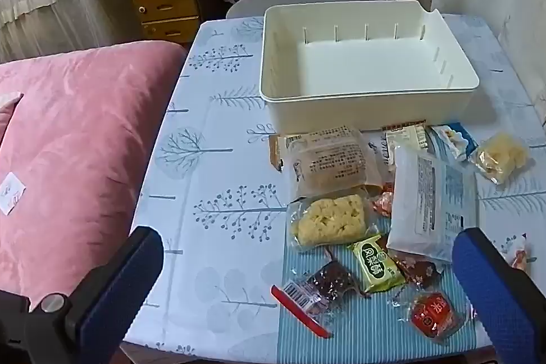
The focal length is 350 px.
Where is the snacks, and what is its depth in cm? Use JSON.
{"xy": [362, 201], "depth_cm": 41.8}
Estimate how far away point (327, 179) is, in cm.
41.0
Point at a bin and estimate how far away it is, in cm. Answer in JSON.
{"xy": [362, 61], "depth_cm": 61.8}
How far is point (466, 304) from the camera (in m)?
0.345
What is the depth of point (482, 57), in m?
0.620
